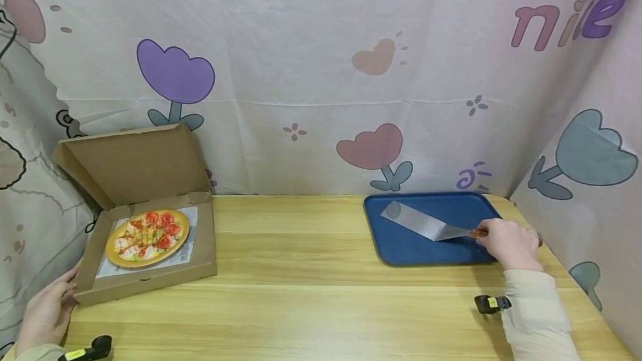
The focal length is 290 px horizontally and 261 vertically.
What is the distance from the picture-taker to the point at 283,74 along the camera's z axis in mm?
520

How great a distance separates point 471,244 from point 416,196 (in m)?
0.19

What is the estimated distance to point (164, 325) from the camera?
0.50 m

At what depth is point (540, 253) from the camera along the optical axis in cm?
63.4

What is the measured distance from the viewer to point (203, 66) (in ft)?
1.71

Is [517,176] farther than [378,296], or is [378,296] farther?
[517,176]

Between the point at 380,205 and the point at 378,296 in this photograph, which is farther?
the point at 380,205

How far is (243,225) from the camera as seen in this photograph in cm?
67.2

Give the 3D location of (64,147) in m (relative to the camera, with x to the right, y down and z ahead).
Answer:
(-0.511, -0.072, 0.543)

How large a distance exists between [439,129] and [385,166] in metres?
0.15

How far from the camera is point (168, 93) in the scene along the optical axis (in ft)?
1.83

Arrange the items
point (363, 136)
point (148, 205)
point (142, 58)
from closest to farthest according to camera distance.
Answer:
point (142, 58)
point (363, 136)
point (148, 205)

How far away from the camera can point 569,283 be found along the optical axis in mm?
590

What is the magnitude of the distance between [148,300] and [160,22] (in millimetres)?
550

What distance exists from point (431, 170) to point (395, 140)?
146 mm

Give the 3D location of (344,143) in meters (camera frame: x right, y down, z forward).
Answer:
(0.053, -0.092, 0.650)

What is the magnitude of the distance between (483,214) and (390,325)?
1.248 ft

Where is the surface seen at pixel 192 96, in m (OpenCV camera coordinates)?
(-0.260, -0.189, 0.562)

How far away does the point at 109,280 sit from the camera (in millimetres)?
550

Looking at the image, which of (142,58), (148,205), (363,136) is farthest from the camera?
(148,205)

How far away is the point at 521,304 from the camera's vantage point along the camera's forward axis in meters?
0.45

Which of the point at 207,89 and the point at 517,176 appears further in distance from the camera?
the point at 517,176

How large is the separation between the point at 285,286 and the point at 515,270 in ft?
1.24
